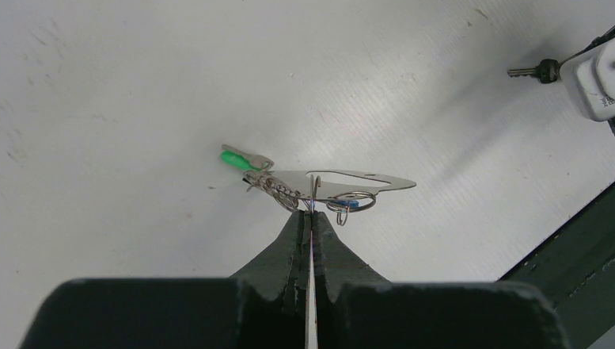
How far away from the viewer does the point at (238, 6) sit?
Answer:
33.2 cm
Could you estimate how far the point at (450, 80) is from the camera?
Answer:
34.5 cm
I'm wondering how far the point at (607, 223) is from the point at (86, 81).
Answer:
56.1 cm
what's the real distance the point at (450, 80) to the point at (354, 162)
Answer:
12.9 cm
I want to know how far the point at (267, 163) is from the camera.
Answer:
34.3 cm
Give me the range from the camera to the point at (86, 81).
Answer:
33.2 cm
